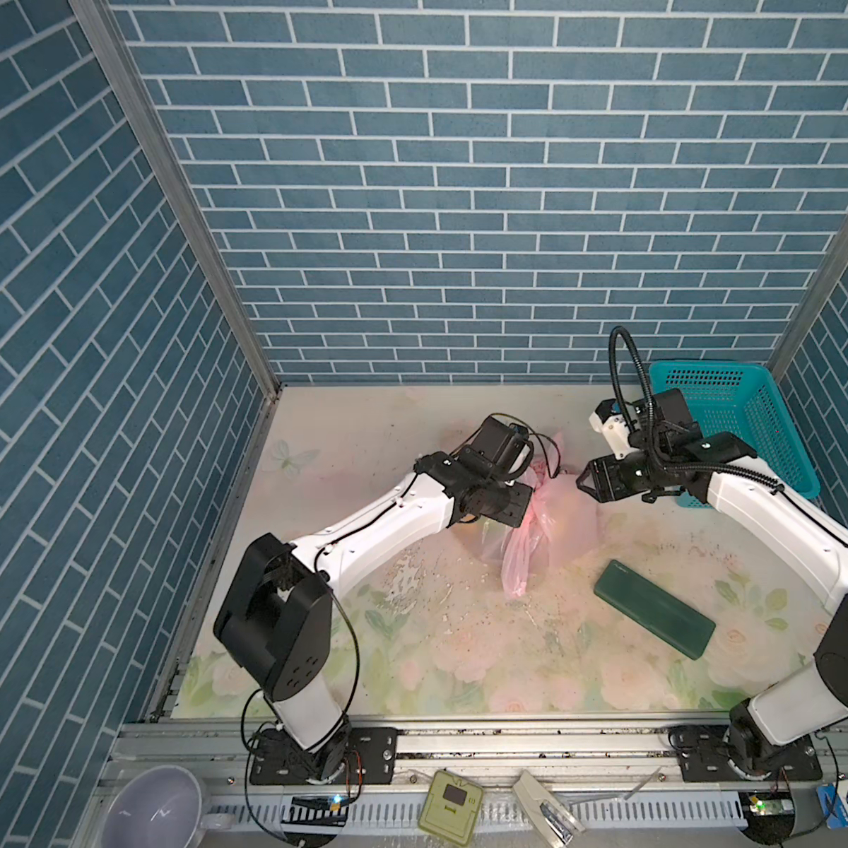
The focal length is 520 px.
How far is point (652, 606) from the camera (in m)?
0.885
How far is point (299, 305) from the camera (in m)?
1.108
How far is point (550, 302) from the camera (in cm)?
109.1
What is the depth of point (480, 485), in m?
0.637
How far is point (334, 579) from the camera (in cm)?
46.9
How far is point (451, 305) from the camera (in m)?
1.110
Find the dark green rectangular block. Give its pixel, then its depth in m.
(673, 620), 0.873 m
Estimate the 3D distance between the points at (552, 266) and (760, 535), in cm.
67.3
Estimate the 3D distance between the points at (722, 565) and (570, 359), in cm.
55.4
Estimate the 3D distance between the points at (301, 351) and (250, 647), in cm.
87.1
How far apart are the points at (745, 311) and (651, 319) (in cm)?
20.0
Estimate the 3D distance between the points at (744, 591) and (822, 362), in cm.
51.2
